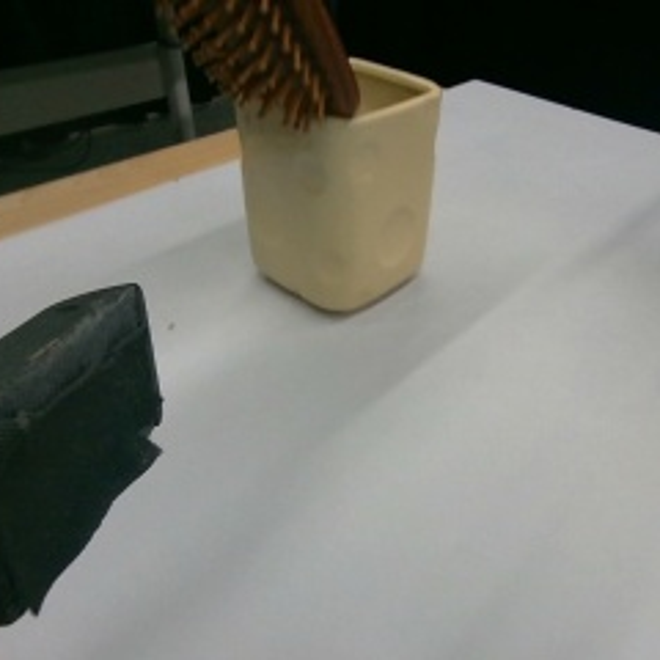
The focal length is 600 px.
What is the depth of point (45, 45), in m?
1.58
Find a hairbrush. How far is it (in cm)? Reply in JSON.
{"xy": [265, 48], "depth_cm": 23.1}
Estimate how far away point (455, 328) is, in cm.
32.7
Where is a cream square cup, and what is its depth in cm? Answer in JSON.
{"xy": [339, 177], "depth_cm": 26.8}
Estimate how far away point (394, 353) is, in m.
0.31
